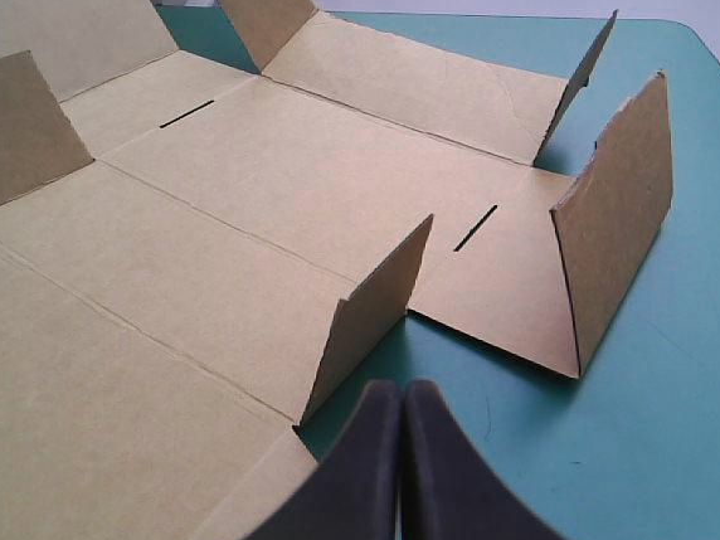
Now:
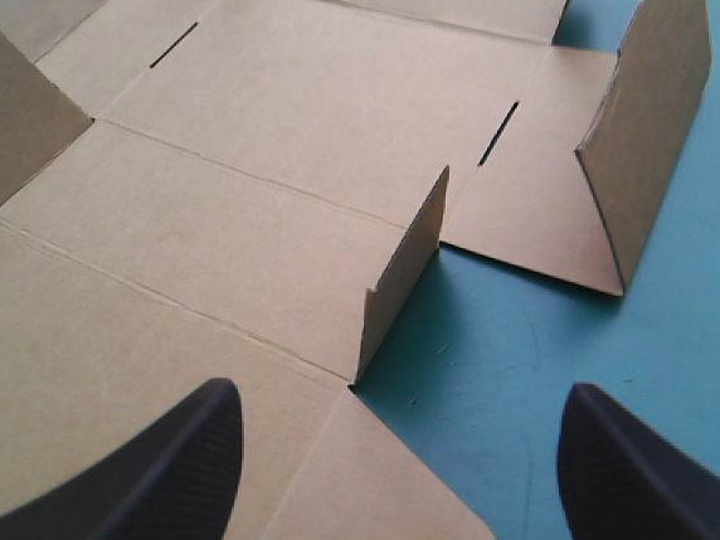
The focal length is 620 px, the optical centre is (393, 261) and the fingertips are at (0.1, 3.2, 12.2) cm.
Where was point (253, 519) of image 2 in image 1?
out of view
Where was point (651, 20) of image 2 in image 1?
[625, 130]
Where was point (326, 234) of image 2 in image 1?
[298, 288]
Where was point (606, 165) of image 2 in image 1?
[576, 236]
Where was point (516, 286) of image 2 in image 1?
[476, 361]
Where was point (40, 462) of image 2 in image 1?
out of view
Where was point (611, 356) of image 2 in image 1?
[562, 438]
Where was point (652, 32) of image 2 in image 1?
[625, 141]
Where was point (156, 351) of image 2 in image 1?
[98, 368]
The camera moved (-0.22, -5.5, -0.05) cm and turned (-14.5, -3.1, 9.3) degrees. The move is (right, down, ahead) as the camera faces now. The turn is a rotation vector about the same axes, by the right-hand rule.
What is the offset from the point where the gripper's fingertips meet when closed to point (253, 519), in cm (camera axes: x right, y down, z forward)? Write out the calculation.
Match in image 1: out of view, so can't triangulate
Depth ≈ 28.5 cm
Right of the camera ≈ -6.4 cm
Down from the camera ≈ 11.7 cm
Offset = (right, down, depth) − fingertips = (-6.4, 11.7, 28.5) − (0.1, 3.2, 12.2) = (-6.5, 8.5, 16.3) cm
Would the fingertips close on that exact spot? no
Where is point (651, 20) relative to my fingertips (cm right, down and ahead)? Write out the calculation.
Match in image 1: (625, 130)
Lens distortion: small
With the camera's turn undone = (625, 130) rotated by (14.5, 3.1, -9.3) degrees = (649, -97)
Disparity in y = -97 − 20 = -117 px
Pixels from centre = -97 − 261 = -358 px
Depth = (focal length × move down − pixels from centre × move ahead) ÷ disparity = (620 × (-5.5) − (-358) × (-0.05)) ÷ (-117) = (-3410 − 17.9) ÷ (-117) = -3427.9 ÷ (-117) = 29.3 cm
Right of the camera ≈ 12.0 cm
Down from the camera ≈ -11.2 cm
Offset = (right, down, depth) − fingertips = (12.0, -11.2, 29.3) − (0.1, 3.2, 12.2) = (11.9, -14.4, 17.1) cm
Would the fingertips close on that exact spot? no
